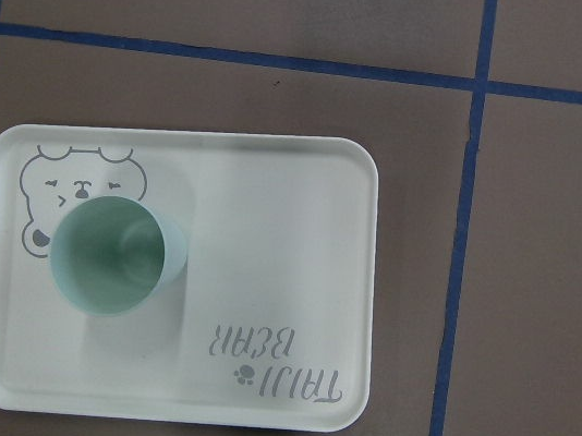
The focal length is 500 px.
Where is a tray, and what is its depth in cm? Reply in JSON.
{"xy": [283, 247], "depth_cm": 39.5}
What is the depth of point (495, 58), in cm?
39.7
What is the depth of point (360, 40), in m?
0.402
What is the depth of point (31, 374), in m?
0.396
